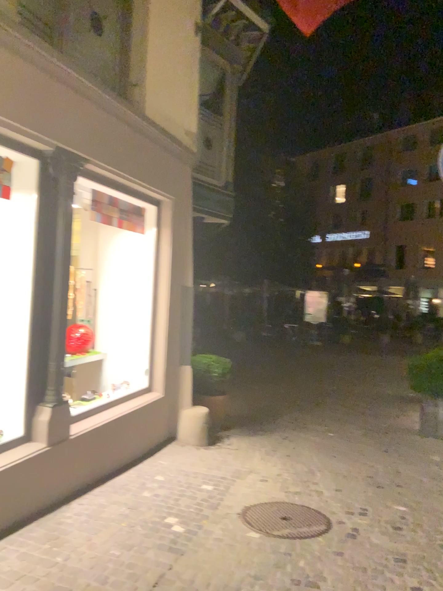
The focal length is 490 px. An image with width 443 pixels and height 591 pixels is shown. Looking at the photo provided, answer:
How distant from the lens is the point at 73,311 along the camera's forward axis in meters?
3.94

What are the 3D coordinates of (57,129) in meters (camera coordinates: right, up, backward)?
(-1.17, 1.15, -3.53)

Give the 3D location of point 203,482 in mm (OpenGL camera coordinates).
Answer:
(-165, -1821, -4629)

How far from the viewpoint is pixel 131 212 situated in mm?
4969

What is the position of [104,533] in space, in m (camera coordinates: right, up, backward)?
(-0.82, -1.71, -3.45)

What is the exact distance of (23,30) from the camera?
127 inches

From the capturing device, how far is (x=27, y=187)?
12.6 ft

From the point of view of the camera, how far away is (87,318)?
4078 mm

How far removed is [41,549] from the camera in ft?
10.4

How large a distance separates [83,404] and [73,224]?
1581mm

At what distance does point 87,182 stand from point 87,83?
768 mm

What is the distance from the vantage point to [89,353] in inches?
162

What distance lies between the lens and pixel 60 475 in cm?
378

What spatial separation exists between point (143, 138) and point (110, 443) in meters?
2.87

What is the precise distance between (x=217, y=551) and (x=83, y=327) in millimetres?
1949

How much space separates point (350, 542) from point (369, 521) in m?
0.46

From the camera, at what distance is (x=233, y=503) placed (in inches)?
164
